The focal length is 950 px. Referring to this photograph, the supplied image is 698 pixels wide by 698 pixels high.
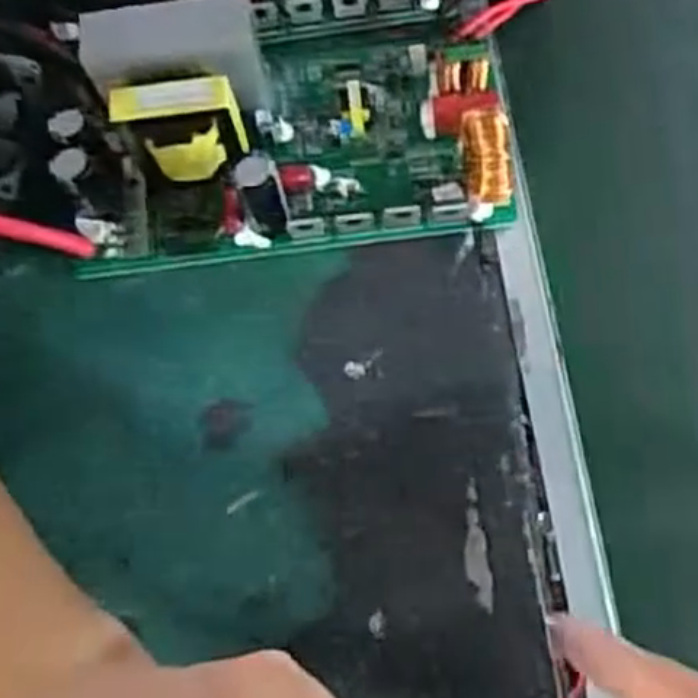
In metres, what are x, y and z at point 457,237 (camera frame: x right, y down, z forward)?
(0.046, -0.047, 0.405)

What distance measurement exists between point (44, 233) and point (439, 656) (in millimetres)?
231

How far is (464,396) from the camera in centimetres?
37.9

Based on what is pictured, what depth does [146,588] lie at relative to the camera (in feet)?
1.19

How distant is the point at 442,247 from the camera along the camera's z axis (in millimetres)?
404

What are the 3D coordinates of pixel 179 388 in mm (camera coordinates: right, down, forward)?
(-70, 17, 399)

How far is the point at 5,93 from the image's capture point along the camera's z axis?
1.338ft

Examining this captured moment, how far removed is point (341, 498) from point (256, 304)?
9.2 cm

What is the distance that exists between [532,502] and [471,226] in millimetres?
120

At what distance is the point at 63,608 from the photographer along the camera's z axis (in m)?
0.28

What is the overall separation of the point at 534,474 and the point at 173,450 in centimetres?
14.5

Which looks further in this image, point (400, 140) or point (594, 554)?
point (400, 140)

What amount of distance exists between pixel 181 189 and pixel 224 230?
27 millimetres

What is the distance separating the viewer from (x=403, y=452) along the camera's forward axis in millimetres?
376

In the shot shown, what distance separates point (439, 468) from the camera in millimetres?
372

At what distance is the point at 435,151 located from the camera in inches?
16.42

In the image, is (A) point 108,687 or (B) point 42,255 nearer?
(A) point 108,687

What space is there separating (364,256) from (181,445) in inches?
4.32

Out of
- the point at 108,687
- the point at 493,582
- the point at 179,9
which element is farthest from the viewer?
the point at 179,9

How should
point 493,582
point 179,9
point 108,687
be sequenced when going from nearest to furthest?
point 108,687, point 493,582, point 179,9

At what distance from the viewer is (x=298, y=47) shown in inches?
17.69

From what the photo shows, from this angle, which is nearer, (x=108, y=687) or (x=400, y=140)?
(x=108, y=687)

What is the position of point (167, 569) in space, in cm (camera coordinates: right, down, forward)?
(-6.9, 8.5, 36.6)
